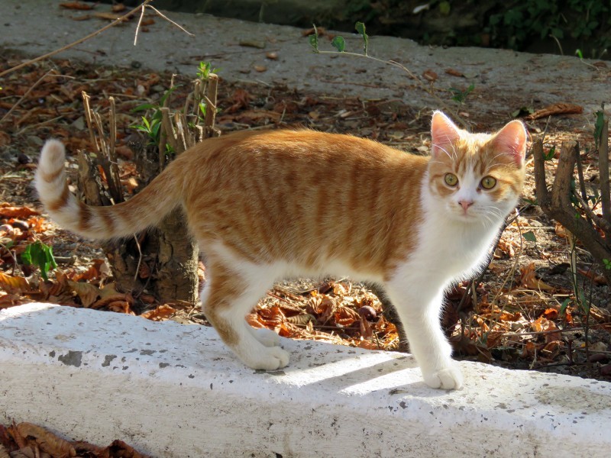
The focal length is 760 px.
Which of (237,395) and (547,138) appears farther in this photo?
(547,138)

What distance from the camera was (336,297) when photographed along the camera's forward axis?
13.7ft

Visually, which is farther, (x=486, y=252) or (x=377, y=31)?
(x=377, y=31)

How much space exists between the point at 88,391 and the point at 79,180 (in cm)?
116

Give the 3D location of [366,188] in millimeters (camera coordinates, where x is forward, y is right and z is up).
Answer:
(3090, 248, 164)

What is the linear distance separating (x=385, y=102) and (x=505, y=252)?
229 centimetres

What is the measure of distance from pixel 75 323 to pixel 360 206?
4.23ft

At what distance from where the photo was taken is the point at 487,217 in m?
2.88

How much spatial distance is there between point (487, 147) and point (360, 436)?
3.90 ft

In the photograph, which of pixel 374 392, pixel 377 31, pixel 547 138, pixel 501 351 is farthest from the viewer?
pixel 377 31

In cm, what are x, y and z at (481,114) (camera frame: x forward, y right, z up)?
(598, 139, 91)

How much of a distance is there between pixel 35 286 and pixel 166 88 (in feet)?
9.58

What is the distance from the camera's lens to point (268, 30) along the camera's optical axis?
7914 mm

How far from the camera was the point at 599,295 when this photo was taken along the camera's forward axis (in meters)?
3.89

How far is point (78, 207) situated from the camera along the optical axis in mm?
3053

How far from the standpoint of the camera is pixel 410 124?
229 inches

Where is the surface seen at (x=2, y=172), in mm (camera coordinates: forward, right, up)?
(5105, -2047, 385)

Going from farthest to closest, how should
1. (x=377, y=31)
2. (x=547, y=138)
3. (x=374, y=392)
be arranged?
(x=377, y=31)
(x=547, y=138)
(x=374, y=392)

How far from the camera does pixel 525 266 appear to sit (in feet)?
13.6

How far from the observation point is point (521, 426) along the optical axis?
2.53 meters

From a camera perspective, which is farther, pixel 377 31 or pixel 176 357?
pixel 377 31

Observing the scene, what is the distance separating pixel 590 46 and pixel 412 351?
571 cm

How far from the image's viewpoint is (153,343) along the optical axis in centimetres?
306
